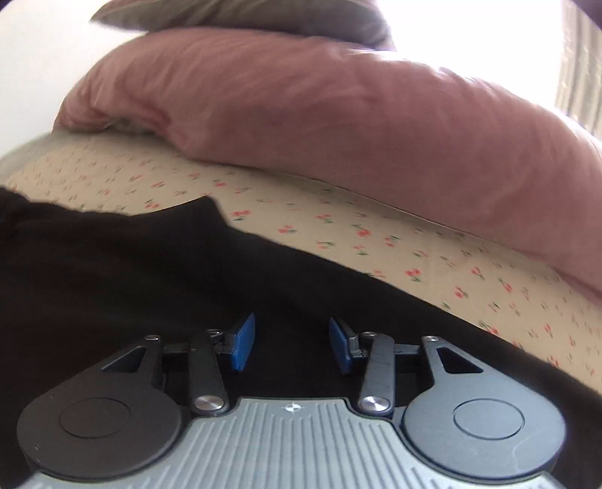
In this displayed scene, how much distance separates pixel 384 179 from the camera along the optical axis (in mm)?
240

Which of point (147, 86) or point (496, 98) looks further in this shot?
point (147, 86)

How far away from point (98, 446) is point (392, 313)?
13.8 centimetres

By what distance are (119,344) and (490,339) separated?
0.196 m

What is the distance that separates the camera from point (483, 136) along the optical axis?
18.5cm

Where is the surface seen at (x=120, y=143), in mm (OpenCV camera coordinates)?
(-253, -168, 328)

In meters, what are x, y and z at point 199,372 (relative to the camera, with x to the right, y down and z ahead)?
(-0.026, 0.031, 0.069)

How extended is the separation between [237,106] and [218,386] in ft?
0.881

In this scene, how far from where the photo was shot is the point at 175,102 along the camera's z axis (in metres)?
0.283

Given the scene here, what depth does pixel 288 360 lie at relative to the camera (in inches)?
5.07

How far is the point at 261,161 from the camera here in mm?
279

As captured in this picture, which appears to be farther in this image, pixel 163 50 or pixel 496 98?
pixel 163 50

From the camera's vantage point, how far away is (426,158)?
21.4cm

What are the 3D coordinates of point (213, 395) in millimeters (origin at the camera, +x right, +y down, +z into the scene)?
(-19, 33, 59)

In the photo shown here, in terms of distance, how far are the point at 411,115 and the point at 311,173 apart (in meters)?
0.113

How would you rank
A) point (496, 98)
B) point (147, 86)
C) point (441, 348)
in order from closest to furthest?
point (441, 348) < point (496, 98) < point (147, 86)

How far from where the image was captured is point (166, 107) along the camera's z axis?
295mm

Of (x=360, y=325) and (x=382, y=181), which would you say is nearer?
(x=360, y=325)

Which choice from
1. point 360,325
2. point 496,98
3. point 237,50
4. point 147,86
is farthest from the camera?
point 147,86

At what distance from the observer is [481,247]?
0.237 meters

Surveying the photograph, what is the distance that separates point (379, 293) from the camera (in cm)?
14.7

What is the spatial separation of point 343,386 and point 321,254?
0.343 feet

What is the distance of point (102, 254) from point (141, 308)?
5.4 cm
